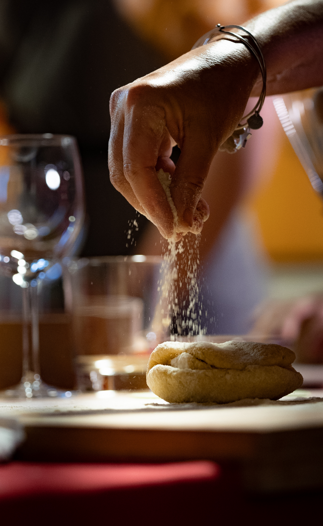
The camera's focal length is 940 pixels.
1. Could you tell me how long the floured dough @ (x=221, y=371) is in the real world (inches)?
Roughly 4.3 inches
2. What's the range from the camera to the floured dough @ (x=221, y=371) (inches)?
Roughly 26.1 inches
